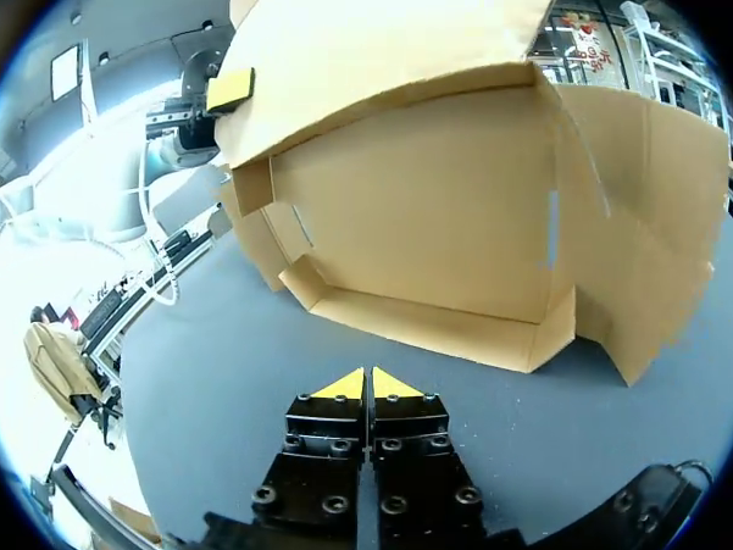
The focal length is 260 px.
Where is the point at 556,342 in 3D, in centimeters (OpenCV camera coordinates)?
(9.4, 3.3, 9.8)

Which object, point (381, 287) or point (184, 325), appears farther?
point (184, 325)

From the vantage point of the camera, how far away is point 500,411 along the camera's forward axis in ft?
0.34

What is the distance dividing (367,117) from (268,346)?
193 millimetres

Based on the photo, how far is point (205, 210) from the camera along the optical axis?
2.33m

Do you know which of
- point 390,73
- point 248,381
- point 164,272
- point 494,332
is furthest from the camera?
point 164,272

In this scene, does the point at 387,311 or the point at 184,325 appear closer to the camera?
the point at 387,311

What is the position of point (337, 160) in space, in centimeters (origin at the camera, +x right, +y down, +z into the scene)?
(-1.9, -7.3, 15.1)

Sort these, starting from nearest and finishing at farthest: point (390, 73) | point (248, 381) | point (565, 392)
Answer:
point (390, 73) → point (565, 392) → point (248, 381)

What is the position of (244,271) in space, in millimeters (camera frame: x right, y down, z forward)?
(-197, -7, 384)

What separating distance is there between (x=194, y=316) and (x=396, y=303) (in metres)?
0.31

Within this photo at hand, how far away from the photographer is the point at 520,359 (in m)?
0.12

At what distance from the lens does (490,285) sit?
14.3 centimetres

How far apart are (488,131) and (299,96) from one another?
0.09 m

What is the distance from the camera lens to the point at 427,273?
0.17 meters

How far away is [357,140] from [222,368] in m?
0.22

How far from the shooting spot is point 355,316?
0.678 feet

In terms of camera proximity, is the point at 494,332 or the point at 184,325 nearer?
the point at 494,332

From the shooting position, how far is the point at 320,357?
18.1cm

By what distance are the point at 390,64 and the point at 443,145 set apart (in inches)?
2.17

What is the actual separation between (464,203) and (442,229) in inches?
0.92

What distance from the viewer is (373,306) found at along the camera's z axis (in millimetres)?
209

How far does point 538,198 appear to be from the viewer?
9.4 centimetres
